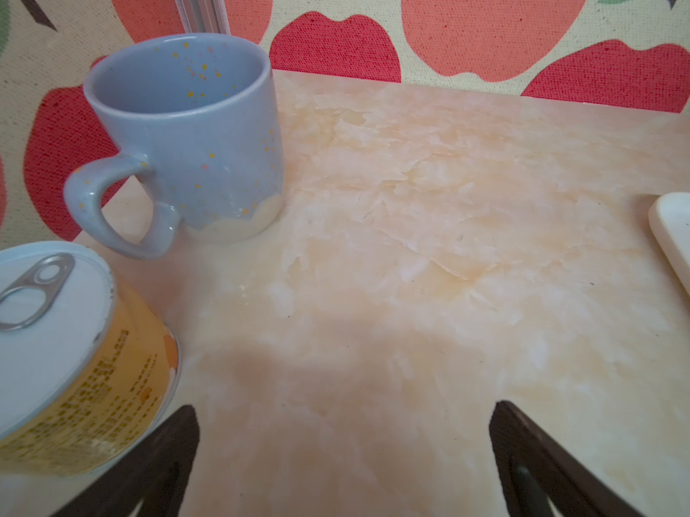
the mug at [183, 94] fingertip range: 20.4 cm
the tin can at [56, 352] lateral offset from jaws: 9.7 cm to the left
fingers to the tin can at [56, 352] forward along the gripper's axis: 1.2 cm
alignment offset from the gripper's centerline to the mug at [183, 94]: 10.3 cm to the left; 9.0 cm up
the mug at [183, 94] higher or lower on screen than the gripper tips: higher
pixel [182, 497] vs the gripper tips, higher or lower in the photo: lower
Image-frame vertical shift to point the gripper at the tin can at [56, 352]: up
